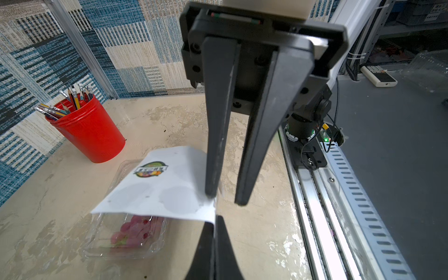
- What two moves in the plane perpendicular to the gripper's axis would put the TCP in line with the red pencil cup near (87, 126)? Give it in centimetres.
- 31.3 cm to the left, 6.7 cm down.
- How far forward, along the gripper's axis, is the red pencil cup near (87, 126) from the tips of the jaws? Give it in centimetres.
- About 28.9 cm.
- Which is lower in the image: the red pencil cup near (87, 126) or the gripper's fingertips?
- The gripper's fingertips.
